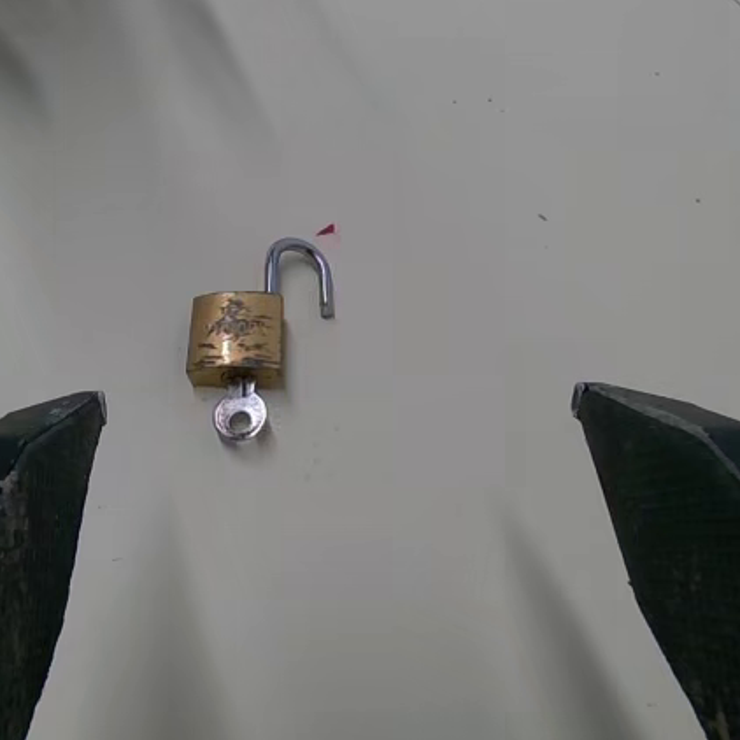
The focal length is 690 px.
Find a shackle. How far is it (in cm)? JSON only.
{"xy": [290, 242], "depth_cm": 20.1}
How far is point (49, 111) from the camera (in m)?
0.226
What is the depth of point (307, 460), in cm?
16.8
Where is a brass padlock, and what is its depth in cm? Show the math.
Position in the image: (235, 351)
Edges: (198, 296), (282, 350)
Size in pixels = √((282 − 198)² + (350 − 296)²) = 100 px
Real size ≈ 2.6 cm
Depth = focal length × real size ÷ size in pixels = 690 × 2.6 ÷ 100 = 17.9 cm
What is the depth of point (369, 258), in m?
0.203
